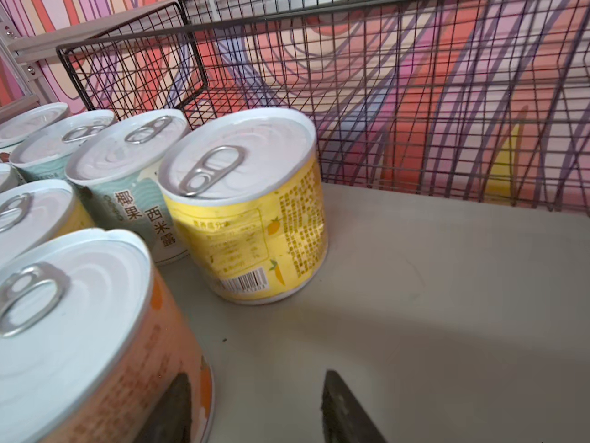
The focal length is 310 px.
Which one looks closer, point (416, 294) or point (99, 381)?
point (99, 381)

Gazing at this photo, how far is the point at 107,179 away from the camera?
0.142m

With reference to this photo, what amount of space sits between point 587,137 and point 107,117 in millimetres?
397

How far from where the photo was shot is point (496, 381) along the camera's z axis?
0.382 feet

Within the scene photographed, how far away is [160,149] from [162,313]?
9.2 cm

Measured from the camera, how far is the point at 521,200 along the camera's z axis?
34.9 cm

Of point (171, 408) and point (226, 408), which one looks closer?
point (171, 408)

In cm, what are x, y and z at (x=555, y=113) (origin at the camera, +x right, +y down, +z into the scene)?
(21.9, -8.7, 29.8)

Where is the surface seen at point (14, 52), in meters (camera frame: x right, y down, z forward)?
(-0.501, -0.284, 0.475)

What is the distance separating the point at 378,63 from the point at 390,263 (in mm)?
237

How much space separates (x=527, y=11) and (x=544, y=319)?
243 mm

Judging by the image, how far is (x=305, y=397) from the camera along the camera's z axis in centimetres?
11.8

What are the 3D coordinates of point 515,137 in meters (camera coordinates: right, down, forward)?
(0.203, -0.074, 0.319)

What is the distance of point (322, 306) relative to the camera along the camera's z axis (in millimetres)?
145

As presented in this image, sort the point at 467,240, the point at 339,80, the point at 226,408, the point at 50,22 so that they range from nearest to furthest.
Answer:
the point at 226,408
the point at 467,240
the point at 339,80
the point at 50,22

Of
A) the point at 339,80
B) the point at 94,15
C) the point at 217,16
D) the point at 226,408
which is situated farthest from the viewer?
the point at 94,15

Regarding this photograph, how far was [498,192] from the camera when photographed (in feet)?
1.166

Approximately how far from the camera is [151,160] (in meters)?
0.147

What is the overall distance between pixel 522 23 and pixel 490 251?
0.215m

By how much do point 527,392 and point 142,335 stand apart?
4.83 inches

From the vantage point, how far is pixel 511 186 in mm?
347

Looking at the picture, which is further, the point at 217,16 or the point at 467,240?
the point at 217,16

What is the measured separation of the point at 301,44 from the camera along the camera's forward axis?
13.23 inches
